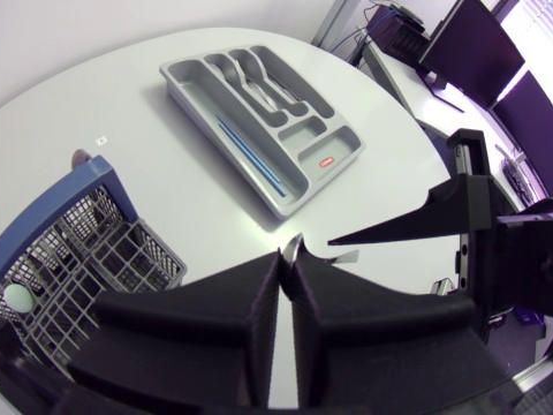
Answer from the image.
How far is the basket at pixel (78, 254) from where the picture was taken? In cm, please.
17.7 centimetres
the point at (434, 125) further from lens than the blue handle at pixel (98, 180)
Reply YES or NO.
YES
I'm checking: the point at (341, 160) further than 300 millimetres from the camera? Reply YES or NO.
YES
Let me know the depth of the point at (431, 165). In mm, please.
669 millimetres
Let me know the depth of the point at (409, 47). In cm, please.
99.0 centimetres
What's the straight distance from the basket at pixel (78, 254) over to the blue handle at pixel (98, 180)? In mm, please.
100 millimetres
